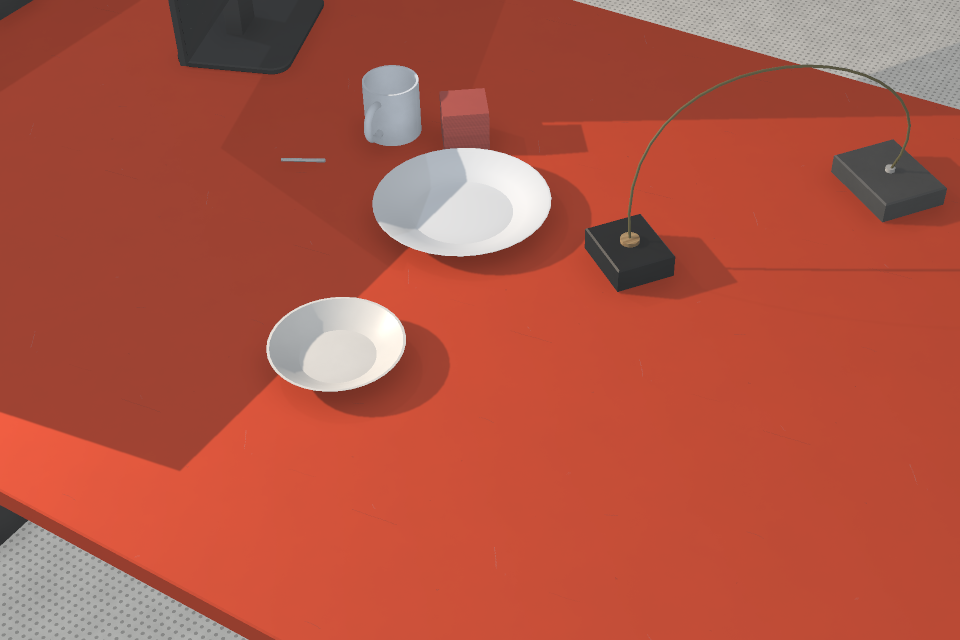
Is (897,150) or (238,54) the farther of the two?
(238,54)

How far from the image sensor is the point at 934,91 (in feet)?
12.047

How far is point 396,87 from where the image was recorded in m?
1.962

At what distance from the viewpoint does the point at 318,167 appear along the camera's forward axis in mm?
1907

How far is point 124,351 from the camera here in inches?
64.94

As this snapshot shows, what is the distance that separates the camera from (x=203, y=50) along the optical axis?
2113mm

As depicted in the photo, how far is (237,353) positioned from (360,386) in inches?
6.67

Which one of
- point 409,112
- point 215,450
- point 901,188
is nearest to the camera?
point 215,450

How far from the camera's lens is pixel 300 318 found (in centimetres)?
165.7

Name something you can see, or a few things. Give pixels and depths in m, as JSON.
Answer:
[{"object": "block", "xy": [464, 119], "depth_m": 1.887}, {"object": "plate", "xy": [461, 202], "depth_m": 1.837}]

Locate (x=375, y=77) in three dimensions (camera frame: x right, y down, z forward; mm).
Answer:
(-140, -324, 1943)

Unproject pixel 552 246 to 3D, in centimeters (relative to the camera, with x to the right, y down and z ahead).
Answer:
(8.9, -9.0, 177.3)

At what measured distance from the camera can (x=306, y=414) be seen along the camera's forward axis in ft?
5.144

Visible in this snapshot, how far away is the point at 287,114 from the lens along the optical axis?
78.80 inches

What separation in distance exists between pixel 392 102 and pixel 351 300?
1.133ft

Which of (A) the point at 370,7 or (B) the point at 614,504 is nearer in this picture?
(B) the point at 614,504

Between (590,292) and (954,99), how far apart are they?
89.28 inches

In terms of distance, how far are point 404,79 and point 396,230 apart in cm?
27.4
